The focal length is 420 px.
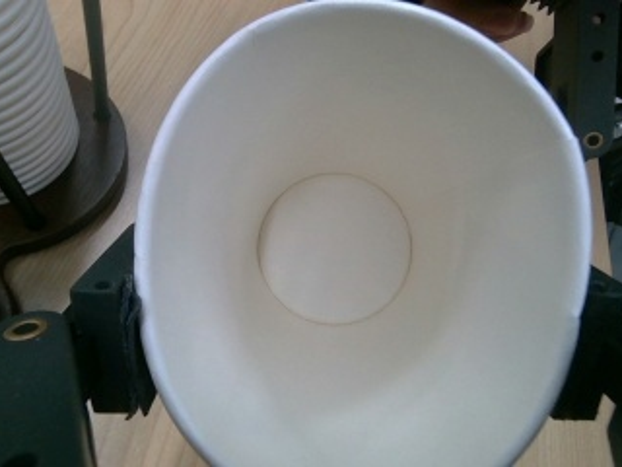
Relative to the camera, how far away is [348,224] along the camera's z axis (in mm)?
112

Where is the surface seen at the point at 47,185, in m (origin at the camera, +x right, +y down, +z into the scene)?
(-0.117, -0.021, 0.177)

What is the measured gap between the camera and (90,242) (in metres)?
0.184

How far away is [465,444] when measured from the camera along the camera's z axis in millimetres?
67

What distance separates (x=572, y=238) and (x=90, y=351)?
0.246ft

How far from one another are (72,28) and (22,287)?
0.525ft

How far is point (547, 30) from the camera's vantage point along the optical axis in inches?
13.70

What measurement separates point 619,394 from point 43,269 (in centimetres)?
19.4

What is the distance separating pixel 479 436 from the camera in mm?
66

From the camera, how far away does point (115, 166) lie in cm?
19.3

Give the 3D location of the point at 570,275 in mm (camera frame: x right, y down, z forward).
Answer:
(38, 6, 65)

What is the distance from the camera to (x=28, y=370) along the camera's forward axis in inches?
2.05

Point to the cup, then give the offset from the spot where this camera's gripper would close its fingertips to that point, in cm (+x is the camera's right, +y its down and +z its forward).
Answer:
(360, 242), offset (1.1, -0.4, -0.2)

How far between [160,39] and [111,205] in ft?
0.393

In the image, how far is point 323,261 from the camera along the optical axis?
0.113m

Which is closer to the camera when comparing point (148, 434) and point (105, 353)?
point (105, 353)

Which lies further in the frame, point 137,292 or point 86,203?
point 86,203

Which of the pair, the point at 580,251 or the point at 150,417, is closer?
the point at 580,251
